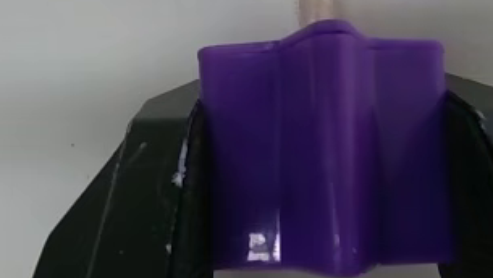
Confirm or deny: the purple block is wider than 0.05 meters.
A) No B) Yes
A
Estimate the distance between the camera and the purple block.
A) 0.147 meters B) 0.539 meters C) 0.076 meters D) 0.281 meters
C
